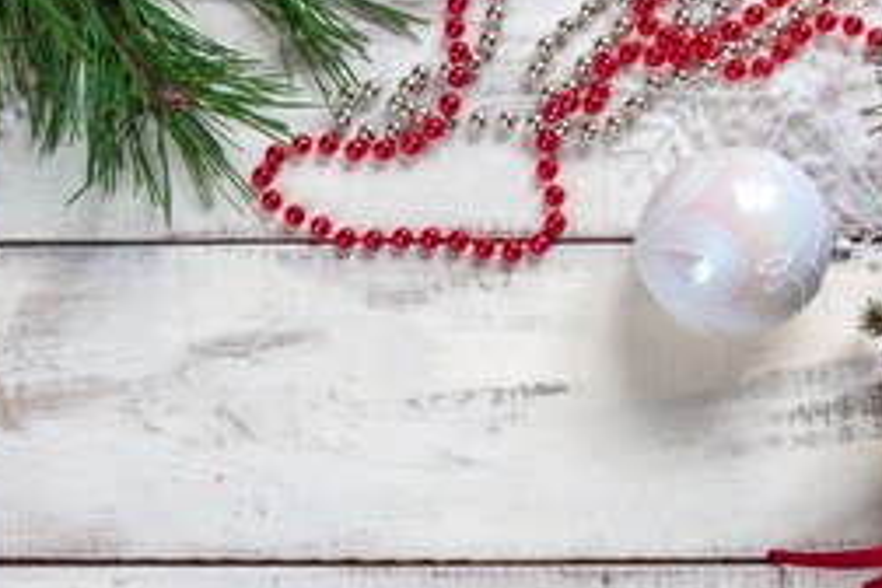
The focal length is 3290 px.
1. What's the distance between the white iridescent bauble at (736, 243) and the spot at pixel (593, 561) (m)? Digits only.
0.15
2. Can you tell how far the white iridescent bauble at (736, 243) is from the camera (m)? Digits only.
1.23
3. What's the distance to the spot at pixel (491, 201) from the camera position (m)? Digits only.
1.32
4. What distance separates the spot at pixel (124, 512) from the spot at pixel (68, 551) (m)? Digits only.
0.03
5. What's the camera's distance to the spot at pixel (593, 561) (m)? Digits only.
1.31
6. How far off is the spot at pixel (68, 551) from whoever took this picture (m)? Digits only.
1.33
7. Depth reading at the spot at pixel (124, 512) (m)? Digits only.
1.33
